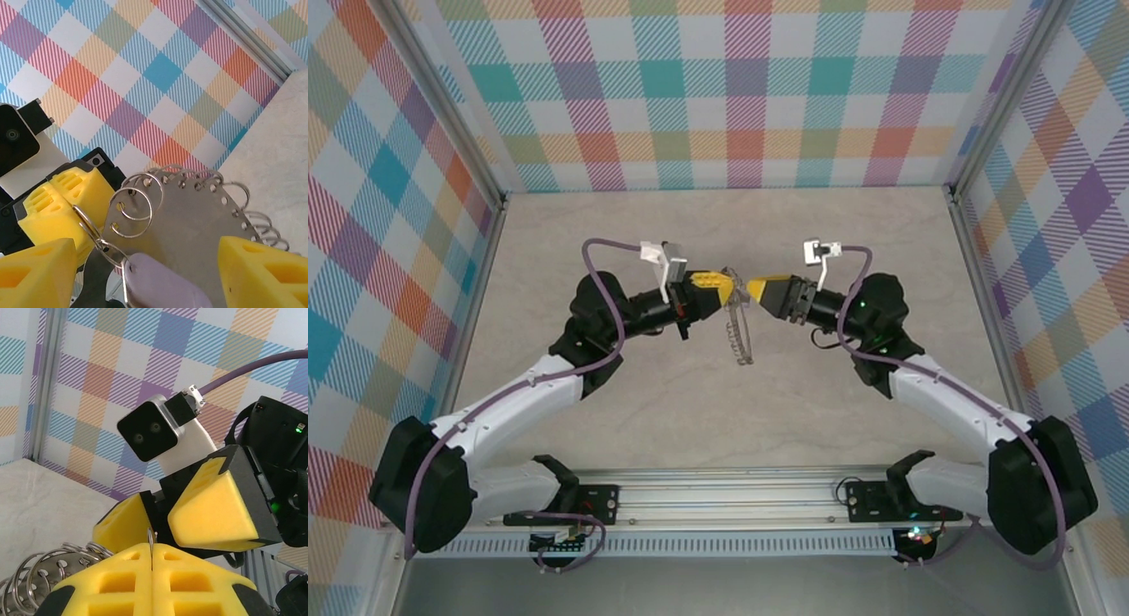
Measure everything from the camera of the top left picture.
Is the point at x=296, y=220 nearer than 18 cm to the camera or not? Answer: nope
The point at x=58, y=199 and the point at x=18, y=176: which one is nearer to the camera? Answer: The point at x=58, y=199 sits closer.
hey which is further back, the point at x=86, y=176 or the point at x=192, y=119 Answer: The more distant is the point at x=192, y=119.
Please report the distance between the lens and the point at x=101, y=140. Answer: Maybe 71.9 cm.
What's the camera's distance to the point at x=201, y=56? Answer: Depth: 75.8 cm.
